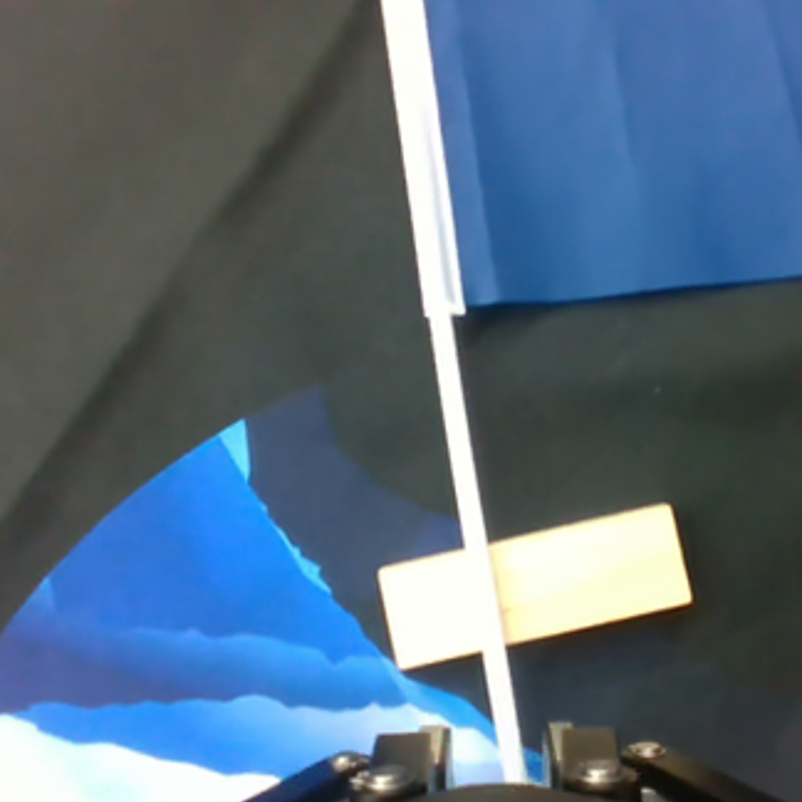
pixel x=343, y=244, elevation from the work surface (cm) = 0.0
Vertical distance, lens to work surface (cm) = 28.7
